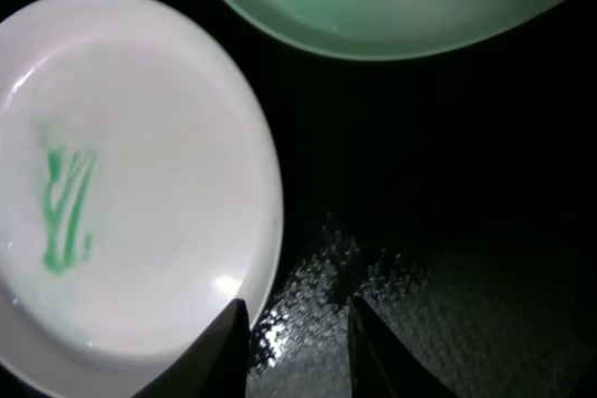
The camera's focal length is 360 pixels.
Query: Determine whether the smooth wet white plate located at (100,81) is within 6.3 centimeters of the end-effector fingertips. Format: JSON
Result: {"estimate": false}
